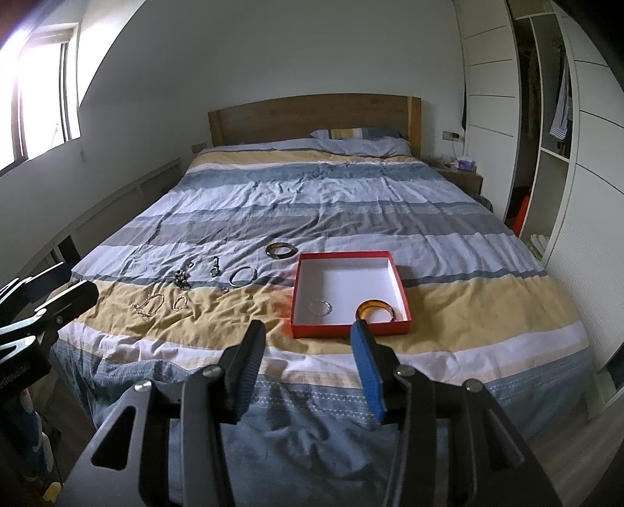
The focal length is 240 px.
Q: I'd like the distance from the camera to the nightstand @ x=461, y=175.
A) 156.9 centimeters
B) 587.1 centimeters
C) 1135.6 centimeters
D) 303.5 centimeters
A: A) 156.9 centimeters
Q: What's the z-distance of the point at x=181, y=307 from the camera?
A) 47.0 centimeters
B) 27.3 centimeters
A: A) 47.0 centimeters
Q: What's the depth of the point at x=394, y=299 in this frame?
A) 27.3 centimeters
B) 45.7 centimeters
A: B) 45.7 centimeters
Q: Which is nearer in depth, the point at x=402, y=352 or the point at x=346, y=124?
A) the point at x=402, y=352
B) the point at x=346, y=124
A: A) the point at x=402, y=352
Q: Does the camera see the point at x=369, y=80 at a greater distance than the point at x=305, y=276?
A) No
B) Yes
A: B) Yes
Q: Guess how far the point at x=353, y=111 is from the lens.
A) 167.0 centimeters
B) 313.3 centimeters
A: A) 167.0 centimeters
